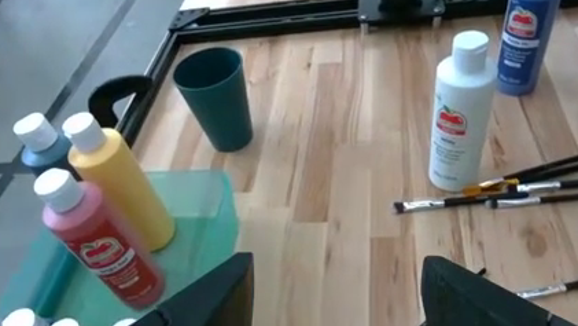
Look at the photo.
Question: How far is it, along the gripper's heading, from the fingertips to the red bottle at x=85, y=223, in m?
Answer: 0.211 metres forward.

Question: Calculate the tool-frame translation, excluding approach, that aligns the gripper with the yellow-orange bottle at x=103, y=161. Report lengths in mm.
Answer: You'd move 178 millimetres to the left and 38 millimetres down.

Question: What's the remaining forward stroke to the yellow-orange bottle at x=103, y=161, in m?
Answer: I'd say 0.269 metres.

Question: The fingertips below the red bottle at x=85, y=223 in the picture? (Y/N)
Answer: Y.

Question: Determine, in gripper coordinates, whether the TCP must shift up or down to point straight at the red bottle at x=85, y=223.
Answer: In the tool frame, pointing straight at the red bottle at x=85, y=223 requires the gripper to move down.

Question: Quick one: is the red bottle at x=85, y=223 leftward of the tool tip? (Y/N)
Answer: Y

